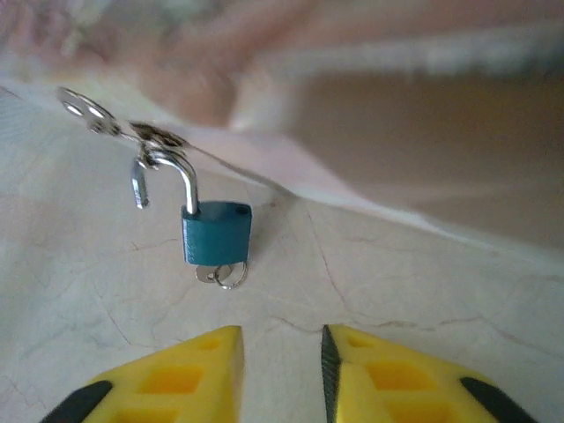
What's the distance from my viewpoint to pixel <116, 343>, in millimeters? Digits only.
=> 182
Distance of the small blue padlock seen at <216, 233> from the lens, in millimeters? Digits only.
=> 122
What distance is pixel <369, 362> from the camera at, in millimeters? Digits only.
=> 71
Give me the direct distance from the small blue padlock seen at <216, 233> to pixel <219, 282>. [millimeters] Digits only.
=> 36
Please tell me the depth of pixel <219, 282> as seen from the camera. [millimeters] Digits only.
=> 150
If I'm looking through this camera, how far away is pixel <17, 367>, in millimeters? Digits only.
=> 244
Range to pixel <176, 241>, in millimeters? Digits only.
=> 176
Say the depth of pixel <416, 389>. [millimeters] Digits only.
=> 68
